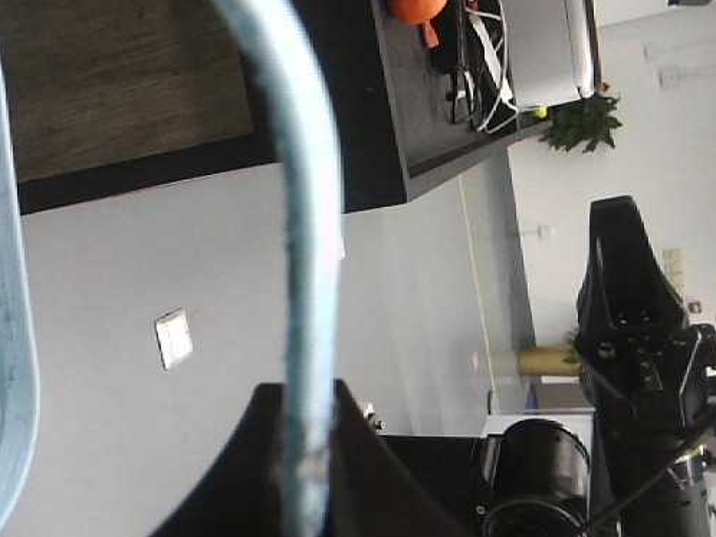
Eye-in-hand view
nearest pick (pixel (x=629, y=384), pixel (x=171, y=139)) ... pixel (x=629, y=384)
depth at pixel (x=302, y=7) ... 75.7 centimetres
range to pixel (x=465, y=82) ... 145.8 centimetres
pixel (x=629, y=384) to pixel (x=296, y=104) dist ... 37.4 centimetres
